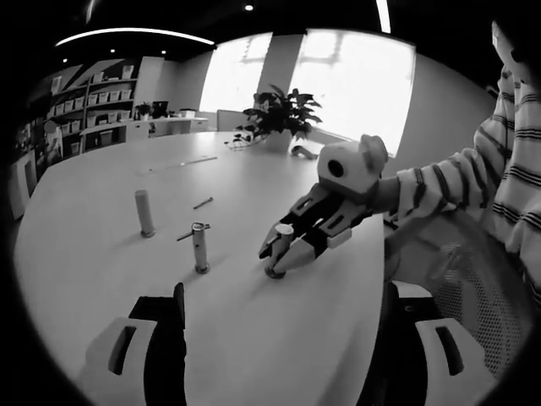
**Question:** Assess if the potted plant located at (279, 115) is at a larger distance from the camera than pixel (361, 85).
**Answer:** no

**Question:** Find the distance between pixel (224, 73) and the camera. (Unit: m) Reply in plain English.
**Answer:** Roughly 2.98 m from the viewpoint.

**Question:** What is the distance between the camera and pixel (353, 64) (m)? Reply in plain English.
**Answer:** Maybe 1.82 m.

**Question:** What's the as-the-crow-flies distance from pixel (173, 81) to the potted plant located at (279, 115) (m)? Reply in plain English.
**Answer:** Roughly 5.56 m.

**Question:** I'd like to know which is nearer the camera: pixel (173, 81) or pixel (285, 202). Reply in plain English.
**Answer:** Should be pixel (285, 202).

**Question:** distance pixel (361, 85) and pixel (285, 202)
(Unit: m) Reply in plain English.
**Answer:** That's roughly 2.51 m.

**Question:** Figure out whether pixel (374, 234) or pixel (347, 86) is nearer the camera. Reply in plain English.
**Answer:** Looks like pixel (374, 234).

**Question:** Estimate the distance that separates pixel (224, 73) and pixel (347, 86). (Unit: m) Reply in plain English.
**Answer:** It comes to 2.71 m.

